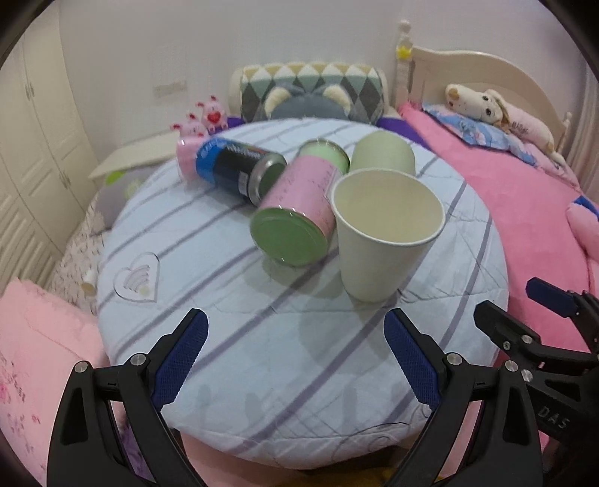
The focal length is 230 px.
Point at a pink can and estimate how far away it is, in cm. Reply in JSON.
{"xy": [292, 225], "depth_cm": 16.9}
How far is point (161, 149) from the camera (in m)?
1.03
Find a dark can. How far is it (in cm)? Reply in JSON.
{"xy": [240, 168], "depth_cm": 23.1}
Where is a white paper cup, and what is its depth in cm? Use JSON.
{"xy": [388, 215], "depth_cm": 16.4}
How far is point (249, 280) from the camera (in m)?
0.20
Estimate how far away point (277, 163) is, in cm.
23.7
